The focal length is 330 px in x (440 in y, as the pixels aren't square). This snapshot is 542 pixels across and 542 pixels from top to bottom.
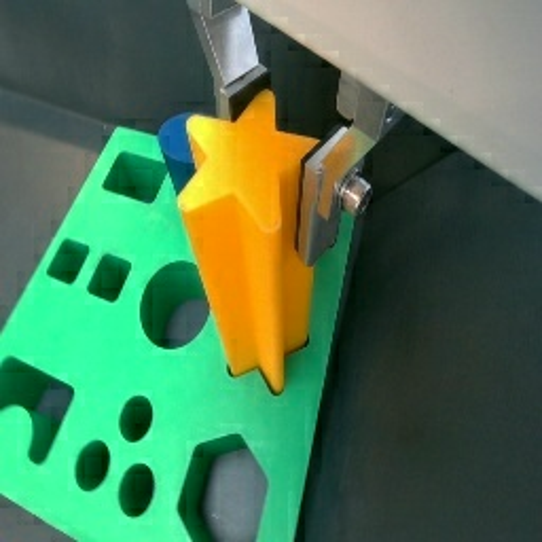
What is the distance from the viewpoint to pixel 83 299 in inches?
9.69

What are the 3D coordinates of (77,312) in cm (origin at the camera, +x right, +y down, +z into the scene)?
(-13.9, 2.3, 24.3)

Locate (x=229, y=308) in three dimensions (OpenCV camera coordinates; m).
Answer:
(-0.017, 0.013, 0.156)

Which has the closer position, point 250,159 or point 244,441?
point 250,159

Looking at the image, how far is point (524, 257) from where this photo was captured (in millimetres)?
178

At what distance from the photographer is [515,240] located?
18.6cm

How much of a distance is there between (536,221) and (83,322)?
0.960ft

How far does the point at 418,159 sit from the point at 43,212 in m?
0.368

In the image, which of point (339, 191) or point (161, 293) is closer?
point (339, 191)

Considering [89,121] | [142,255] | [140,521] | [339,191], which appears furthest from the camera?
[89,121]

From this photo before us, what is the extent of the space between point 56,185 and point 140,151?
0.132 m

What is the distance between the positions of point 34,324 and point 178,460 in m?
0.137

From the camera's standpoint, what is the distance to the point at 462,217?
22.2 centimetres

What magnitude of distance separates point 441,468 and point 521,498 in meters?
0.034

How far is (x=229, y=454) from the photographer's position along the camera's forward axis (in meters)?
0.224

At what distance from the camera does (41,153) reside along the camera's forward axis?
0.375 metres

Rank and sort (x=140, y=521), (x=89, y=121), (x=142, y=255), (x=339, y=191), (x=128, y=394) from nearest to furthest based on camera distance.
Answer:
(x=339, y=191) < (x=140, y=521) < (x=128, y=394) < (x=142, y=255) < (x=89, y=121)

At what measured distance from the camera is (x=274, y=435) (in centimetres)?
19.1

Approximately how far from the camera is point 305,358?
0.206 meters

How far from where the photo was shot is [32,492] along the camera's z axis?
200mm

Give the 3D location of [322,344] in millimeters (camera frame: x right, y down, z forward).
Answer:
(37, 35, 210)

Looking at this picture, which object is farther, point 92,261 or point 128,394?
point 92,261

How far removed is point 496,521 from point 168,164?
0.238 meters
